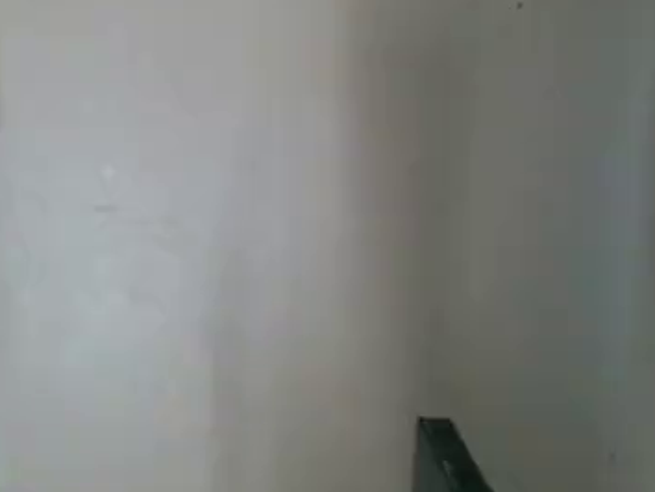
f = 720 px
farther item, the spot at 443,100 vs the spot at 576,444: the spot at 576,444
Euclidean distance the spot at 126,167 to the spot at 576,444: 45.1 centimeters
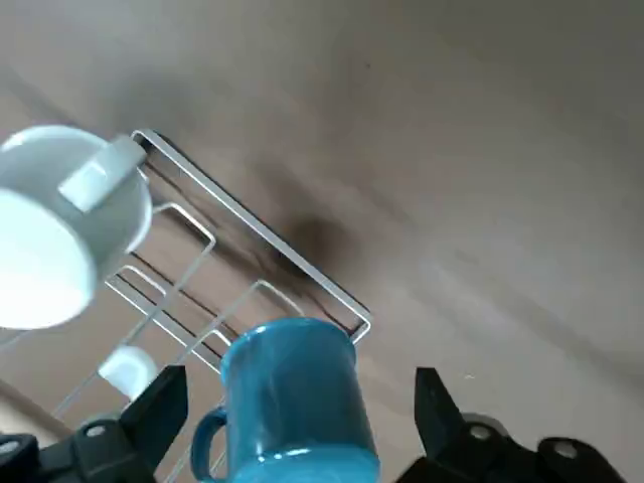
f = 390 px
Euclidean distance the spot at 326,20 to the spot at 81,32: 17.6 centimeters
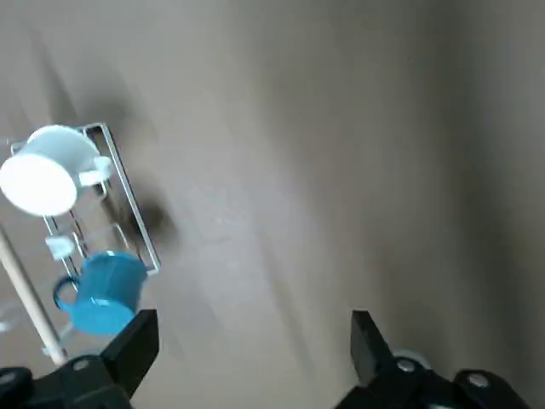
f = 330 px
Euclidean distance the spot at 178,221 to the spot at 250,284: 14.9 centimeters
